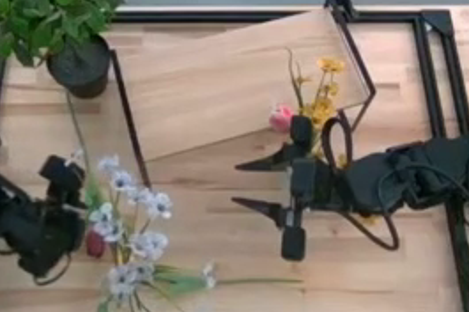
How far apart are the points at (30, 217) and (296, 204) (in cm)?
36.2
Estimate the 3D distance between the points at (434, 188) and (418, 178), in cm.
2.2
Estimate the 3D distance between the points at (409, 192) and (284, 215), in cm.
15.8
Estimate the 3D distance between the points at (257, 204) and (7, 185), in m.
0.340
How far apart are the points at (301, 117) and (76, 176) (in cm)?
36.5
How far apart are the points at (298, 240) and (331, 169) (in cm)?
10.0
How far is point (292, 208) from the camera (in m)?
0.745
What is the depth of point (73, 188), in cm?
88.4
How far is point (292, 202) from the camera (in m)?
0.747
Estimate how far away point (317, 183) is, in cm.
68.0
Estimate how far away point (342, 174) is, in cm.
72.2
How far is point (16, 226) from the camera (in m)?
0.755
